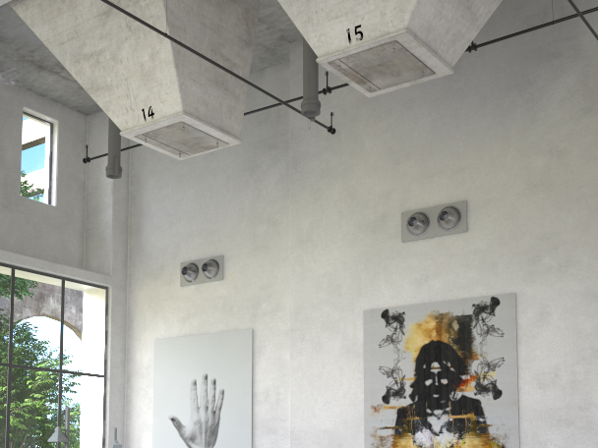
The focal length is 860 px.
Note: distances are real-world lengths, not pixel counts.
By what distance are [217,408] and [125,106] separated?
5963 mm

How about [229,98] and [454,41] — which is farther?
[229,98]

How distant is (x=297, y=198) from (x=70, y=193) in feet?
17.2

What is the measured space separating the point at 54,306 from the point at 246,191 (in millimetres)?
30658

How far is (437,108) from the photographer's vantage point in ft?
44.3

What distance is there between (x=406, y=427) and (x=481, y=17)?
18.5 ft

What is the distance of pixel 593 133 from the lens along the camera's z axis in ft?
39.7

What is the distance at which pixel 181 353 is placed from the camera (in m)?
15.8

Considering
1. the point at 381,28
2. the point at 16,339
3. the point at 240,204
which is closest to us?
the point at 381,28

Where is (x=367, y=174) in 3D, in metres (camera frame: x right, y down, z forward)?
(1.05, -0.74, 13.92)

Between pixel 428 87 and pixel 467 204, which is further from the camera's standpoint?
pixel 428 87

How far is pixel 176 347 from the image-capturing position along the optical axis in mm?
15897

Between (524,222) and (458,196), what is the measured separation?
42.8 inches

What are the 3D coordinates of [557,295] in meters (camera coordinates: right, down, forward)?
(3.42, 0.97, 11.81)

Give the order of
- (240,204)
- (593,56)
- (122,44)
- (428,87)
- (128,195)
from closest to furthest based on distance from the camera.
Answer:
(122,44)
(593,56)
(428,87)
(240,204)
(128,195)

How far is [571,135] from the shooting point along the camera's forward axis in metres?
12.3

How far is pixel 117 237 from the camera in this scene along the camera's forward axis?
1702 cm

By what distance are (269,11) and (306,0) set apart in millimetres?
4356

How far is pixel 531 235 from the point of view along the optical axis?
12.2m

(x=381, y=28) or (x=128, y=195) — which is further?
(x=128, y=195)

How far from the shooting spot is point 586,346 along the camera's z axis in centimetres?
1142

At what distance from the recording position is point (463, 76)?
1339 cm

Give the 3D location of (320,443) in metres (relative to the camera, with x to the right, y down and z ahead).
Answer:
(0.35, 3.41, 13.24)
